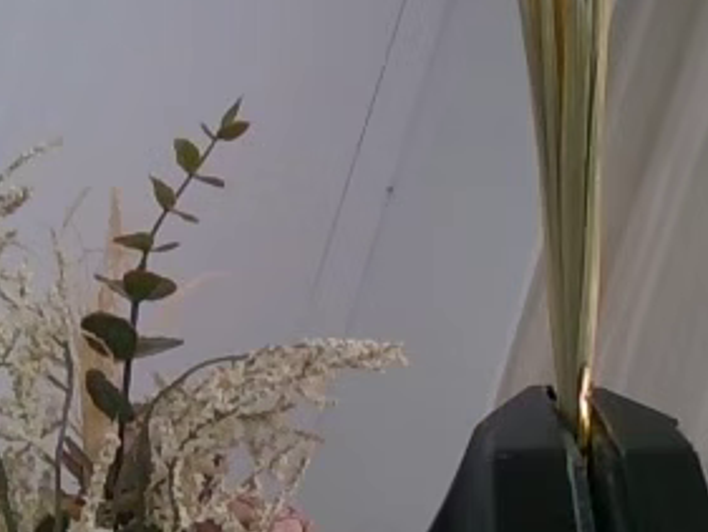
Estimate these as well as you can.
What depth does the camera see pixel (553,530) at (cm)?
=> About 6.8 cm.
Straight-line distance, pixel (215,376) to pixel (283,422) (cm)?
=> About 2.2 cm.
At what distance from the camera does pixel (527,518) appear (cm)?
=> About 6.9 cm.
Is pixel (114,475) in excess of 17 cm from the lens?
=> Yep.
